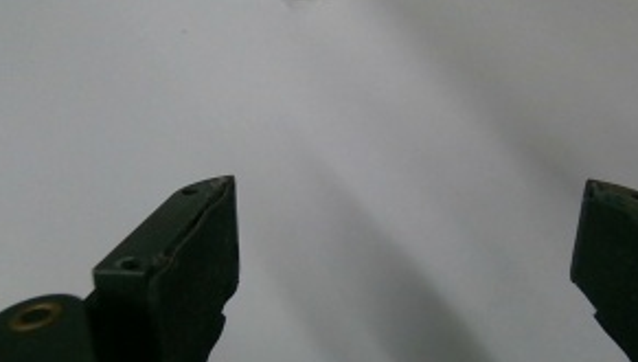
What's the z-distance of the spot at pixel <275, 7> from the camera? Answer in a sentence.
It's 19.7 centimetres away.

What's the distance between the spot at pixel <413, 176> and the spot at pixel <303, 123>? Answer in a sentence.
It's about 4.5 centimetres.

how about the spot at pixel <560, 334>, is it farther than 11 centimetres from the camera
Yes.

Estimate the distance between the camera and the spot at pixel <303, 123>. Tell me briefly.
17.6 centimetres from the camera.

What's the distance from my viewpoint to the spot at pixel <573, 297>? Tell me briefly.
Looks like 13.8 centimetres.

What depth does the camera see the spot at pixel <457, 165> at? Tell me briefly.
15.9 centimetres or so.

Estimate depth: the spot at pixel <586, 141>. Answer in a sentence.
The depth is 15.3 centimetres.

I'd like the distance from the camera to the spot at pixel <413, 176>. Tell me briefly.
Somewhere near 16.1 centimetres.

